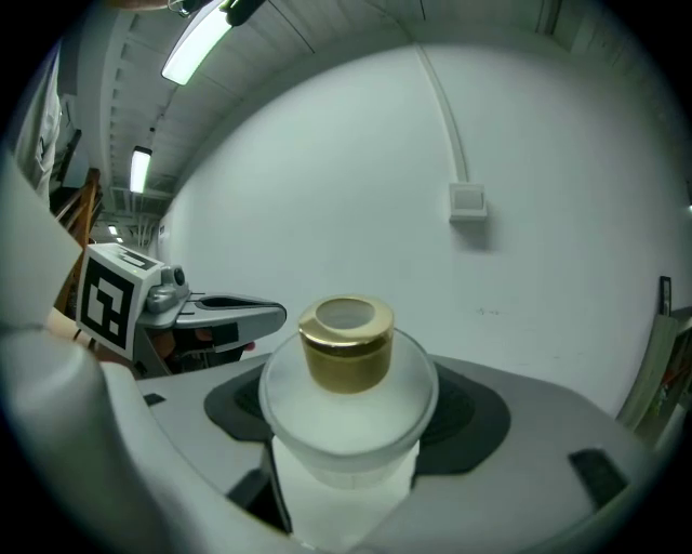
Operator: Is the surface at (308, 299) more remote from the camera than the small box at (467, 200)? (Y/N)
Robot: Y
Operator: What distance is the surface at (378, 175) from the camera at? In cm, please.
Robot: around 41.3cm
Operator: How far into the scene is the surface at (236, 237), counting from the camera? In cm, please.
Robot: around 72.3cm
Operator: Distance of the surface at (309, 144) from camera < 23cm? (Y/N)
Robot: N
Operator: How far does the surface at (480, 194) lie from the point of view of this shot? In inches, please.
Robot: around 10.9in
